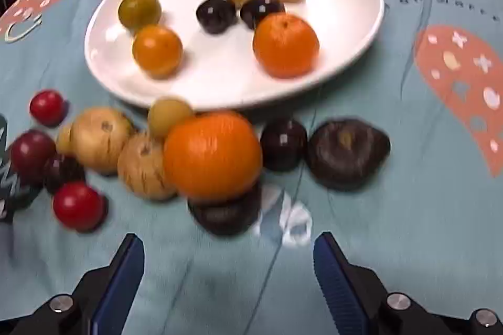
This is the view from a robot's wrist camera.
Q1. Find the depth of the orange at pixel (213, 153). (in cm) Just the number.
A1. 13.7

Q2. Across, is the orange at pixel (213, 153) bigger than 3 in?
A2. no

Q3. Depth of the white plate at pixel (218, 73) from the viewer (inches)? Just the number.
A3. 9.1

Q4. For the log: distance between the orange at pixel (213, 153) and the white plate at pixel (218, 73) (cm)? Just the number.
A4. 11.2

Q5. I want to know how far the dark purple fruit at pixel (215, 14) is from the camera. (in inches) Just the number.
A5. 9.4

